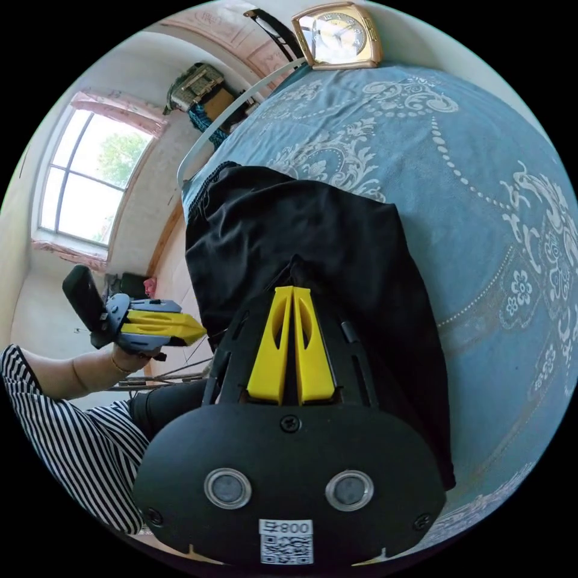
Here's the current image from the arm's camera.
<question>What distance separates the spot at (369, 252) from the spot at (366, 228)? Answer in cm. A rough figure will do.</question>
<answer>I get 3 centimetres.</answer>
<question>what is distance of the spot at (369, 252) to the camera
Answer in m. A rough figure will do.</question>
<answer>Maybe 0.17 metres.</answer>
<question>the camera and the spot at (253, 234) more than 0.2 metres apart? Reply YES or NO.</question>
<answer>YES</answer>
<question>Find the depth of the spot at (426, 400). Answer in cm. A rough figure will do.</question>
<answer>11 centimetres.</answer>
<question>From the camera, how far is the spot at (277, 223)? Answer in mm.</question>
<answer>It's about 249 millimetres away.</answer>
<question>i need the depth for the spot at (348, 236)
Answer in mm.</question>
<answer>I'd say 184 millimetres.</answer>
